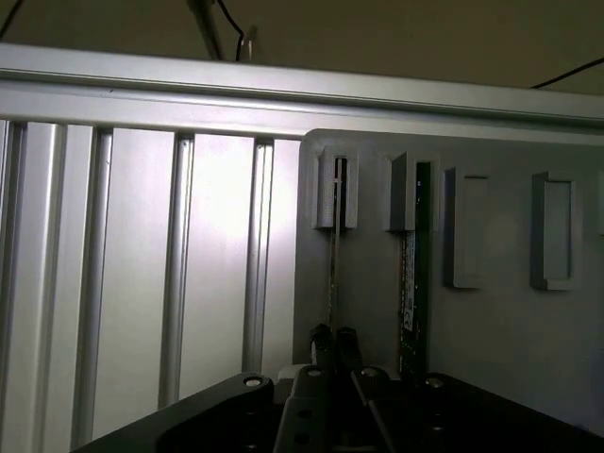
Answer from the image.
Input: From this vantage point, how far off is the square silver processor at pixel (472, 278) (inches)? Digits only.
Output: no square silver processor in this image
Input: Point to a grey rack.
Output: (490, 321)
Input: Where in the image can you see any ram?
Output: (334, 255)
